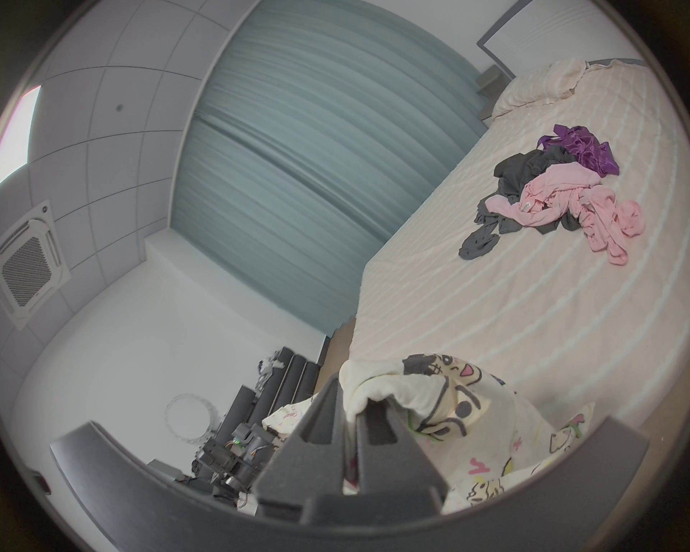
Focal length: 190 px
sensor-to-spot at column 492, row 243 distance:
0.46 m
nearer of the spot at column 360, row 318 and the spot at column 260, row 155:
the spot at column 360, row 318
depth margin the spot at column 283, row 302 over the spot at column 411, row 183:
0.97 m
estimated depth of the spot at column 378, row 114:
1.19 m
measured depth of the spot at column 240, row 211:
1.82 m
